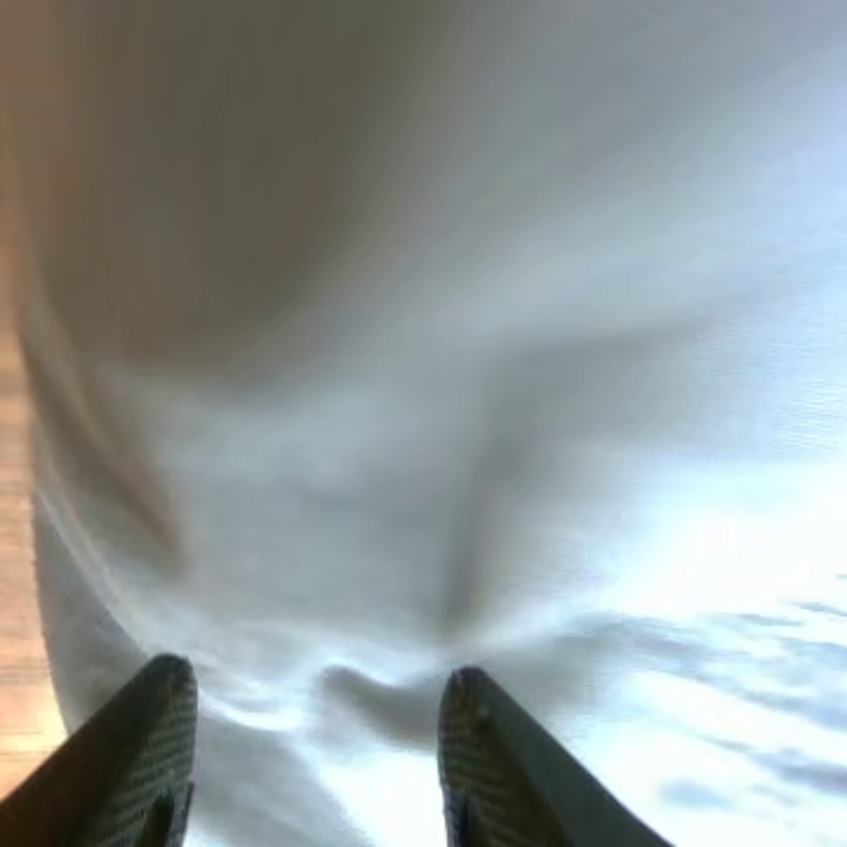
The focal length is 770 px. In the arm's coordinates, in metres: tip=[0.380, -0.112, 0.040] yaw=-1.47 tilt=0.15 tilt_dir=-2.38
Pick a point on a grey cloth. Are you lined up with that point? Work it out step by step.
Grey cloth: pixel (547, 297)
Going straight down, the gripper lands at: (295, 486)
Gap right in the image ≈ 0.038 m
Gap up in the image ≈ 0.034 m
Image right, in the arm's axes = (cos(yaw), sin(yaw)) = (cos(-1.47), sin(-1.47)) = (0.101, -0.995)
Image up, in the arm's axes = (-sin(yaw), cos(yaw)) = (0.995, 0.101)
Move = gap right × image right + gap up × image up = 0.038 × (0.101, -0.995) + 0.034 × (0.995, 0.101) = (0.038, -0.034) m
New position = tip + move = (0.380, -0.112) + (0.038, -0.034) = (0.418, -0.146) m
Length of the move = √(0.038² + (-0.034)²) = 0.051 m
Lined up (within 0.02 m)? 0.051 ≥ 0.02, so no
